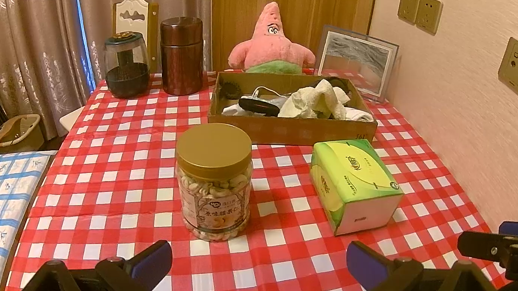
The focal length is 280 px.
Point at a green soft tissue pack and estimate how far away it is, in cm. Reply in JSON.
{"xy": [355, 183], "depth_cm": 37.0}
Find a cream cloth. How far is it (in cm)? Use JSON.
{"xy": [314, 101], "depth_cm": 52.0}
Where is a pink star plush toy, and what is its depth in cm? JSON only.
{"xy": [273, 41], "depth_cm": 67.3}
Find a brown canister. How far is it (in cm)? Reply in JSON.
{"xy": [181, 55], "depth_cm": 63.3}
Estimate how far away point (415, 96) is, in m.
0.634
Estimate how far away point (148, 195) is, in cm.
44.7
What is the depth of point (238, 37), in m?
0.779
